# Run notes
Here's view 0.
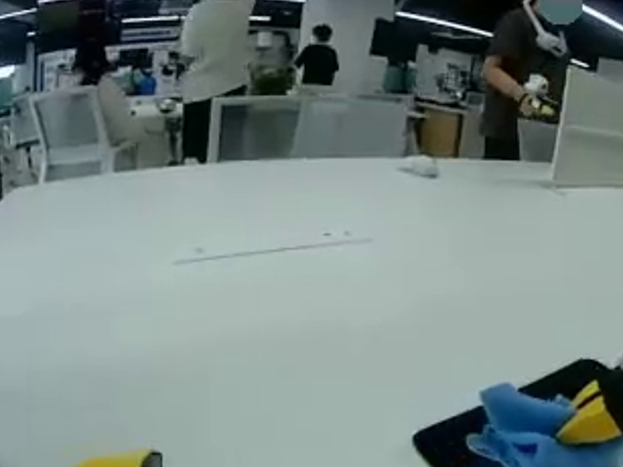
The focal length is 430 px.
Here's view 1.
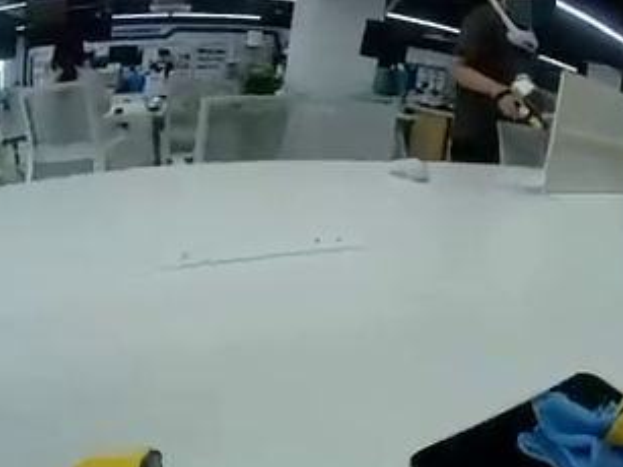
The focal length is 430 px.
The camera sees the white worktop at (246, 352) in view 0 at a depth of 40.9 centimeters.
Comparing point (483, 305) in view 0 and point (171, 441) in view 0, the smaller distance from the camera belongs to point (171, 441) in view 0.
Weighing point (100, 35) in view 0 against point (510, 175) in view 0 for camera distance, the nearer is point (510, 175) in view 0.
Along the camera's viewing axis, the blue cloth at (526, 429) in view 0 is 25.7 centimeters out.
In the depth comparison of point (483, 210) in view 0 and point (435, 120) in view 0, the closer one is point (483, 210) in view 0.
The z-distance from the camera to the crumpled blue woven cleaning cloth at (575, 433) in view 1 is 24.9 centimeters.
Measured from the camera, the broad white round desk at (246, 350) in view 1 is 40.9 centimeters away.
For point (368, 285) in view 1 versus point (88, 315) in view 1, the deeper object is point (368, 285) in view 1.
